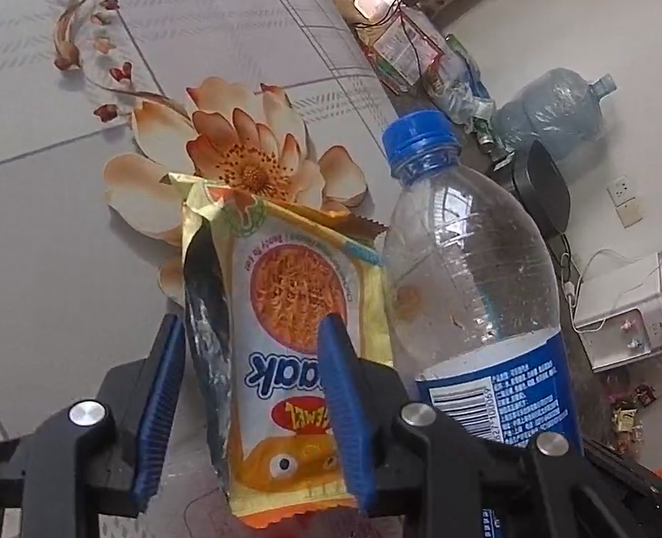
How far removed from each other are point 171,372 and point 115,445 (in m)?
0.027

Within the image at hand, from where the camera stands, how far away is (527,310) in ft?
0.501

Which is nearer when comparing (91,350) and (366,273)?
(91,350)

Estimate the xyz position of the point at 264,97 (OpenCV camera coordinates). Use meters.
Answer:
(-0.027, -0.073, 0.182)

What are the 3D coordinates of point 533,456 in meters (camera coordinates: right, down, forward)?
(0.039, 0.035, 0.075)

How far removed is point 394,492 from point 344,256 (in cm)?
9.5

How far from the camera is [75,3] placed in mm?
135

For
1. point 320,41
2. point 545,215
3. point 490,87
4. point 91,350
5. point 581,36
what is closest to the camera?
point 91,350

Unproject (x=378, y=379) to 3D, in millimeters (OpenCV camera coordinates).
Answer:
(11, 25, 103)

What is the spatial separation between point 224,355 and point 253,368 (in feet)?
0.033

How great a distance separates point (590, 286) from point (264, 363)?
1732 millimetres

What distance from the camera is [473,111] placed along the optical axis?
4.151 ft

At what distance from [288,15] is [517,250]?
16.5 cm

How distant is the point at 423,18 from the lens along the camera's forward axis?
1224 millimetres

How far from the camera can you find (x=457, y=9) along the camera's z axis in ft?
4.655

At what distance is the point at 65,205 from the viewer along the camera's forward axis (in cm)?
11.8

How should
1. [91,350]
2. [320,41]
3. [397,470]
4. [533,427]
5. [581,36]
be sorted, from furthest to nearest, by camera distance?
[581,36] → [320,41] → [533,427] → [91,350] → [397,470]

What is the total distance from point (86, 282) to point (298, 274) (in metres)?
0.064

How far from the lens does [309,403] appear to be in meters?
0.126

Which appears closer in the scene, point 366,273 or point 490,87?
point 366,273

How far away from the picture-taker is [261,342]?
12.5 cm

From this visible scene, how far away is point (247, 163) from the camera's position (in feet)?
0.544

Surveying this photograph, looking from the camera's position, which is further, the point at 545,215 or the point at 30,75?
the point at 545,215
